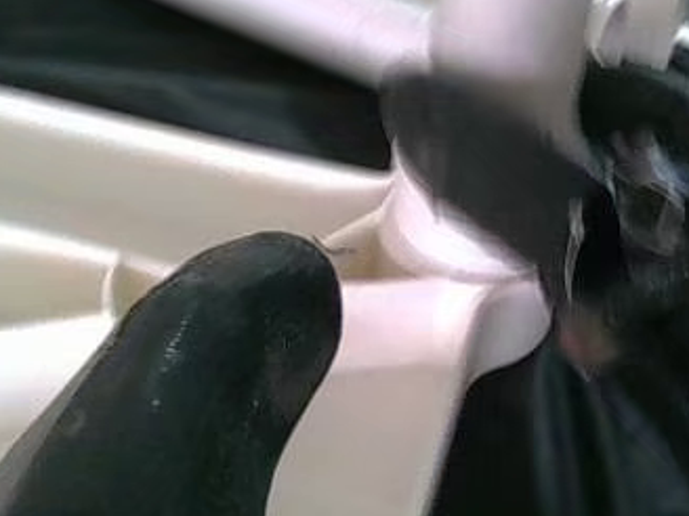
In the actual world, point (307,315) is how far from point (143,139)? About 21.6 cm.
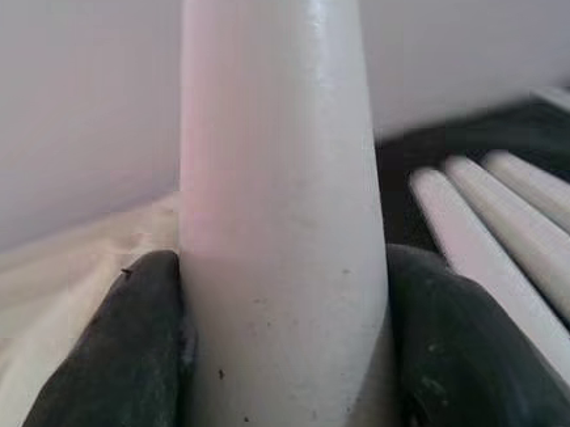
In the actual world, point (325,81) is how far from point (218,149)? About 1.9 cm.
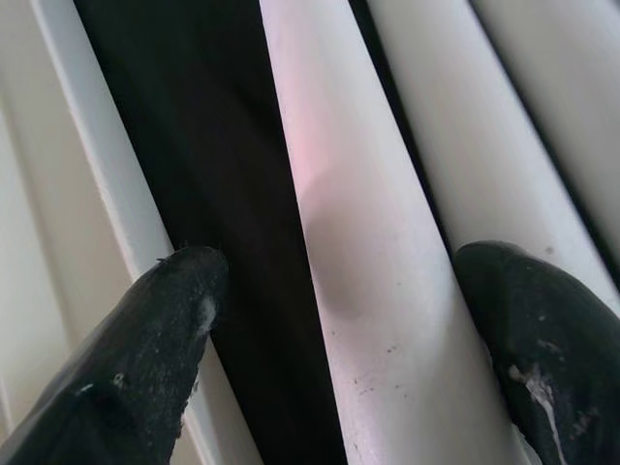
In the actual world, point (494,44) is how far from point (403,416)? About 11.0 cm.
